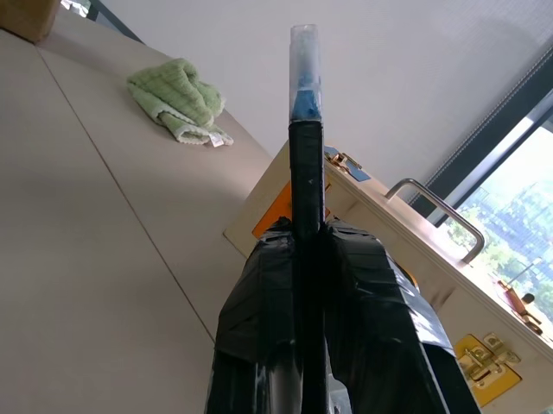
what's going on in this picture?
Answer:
a gripper wrapped in black tape points over a pale tabletop with a folded green cloth, next to a light wooden board with metal latches and a handle near a window.
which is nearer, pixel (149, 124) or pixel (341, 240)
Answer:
Pixel (341, 240).
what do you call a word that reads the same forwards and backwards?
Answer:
a palindrome
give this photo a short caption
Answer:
taped black gripper above a pale table
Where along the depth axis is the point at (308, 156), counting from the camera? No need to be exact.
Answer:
0.09 m.
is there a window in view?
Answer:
yes, there's a window on the right side.
